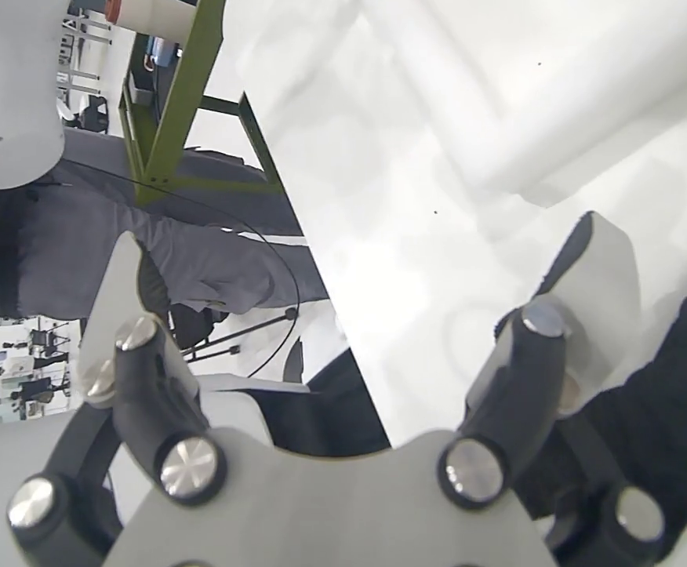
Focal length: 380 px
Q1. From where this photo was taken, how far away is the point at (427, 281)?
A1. 25.0 cm.

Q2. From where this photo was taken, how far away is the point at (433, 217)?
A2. 24.0 cm.

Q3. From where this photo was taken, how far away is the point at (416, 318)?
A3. 26.1 cm.

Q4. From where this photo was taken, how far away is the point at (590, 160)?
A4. 17.0 cm.

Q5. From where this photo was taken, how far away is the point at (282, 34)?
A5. 33.5 cm.

